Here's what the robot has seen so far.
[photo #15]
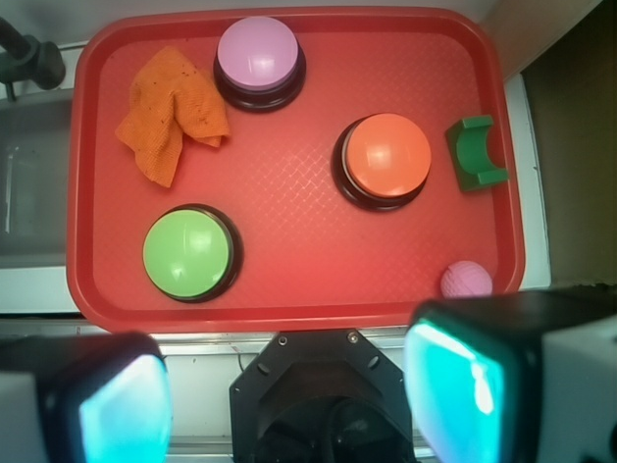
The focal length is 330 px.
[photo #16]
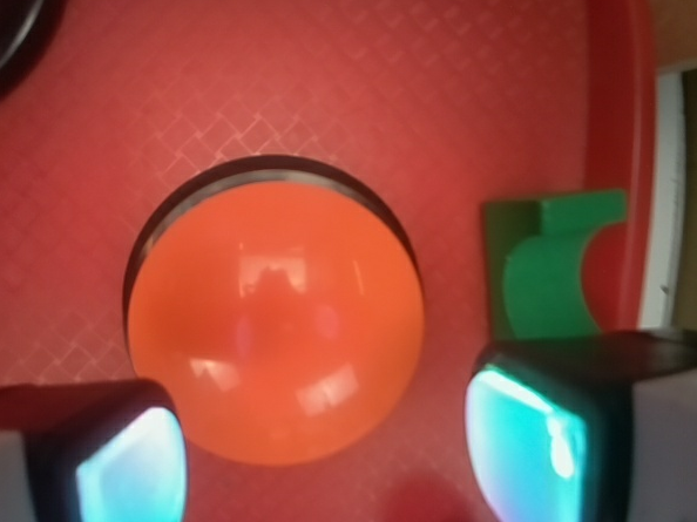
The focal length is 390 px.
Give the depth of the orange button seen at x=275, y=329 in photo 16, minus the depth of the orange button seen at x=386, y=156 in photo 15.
-0.183 metres
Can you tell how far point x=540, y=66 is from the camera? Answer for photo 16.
0.136 metres
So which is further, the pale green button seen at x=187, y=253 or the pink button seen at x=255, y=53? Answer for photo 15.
The pink button
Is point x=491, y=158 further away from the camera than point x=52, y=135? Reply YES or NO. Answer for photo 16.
YES
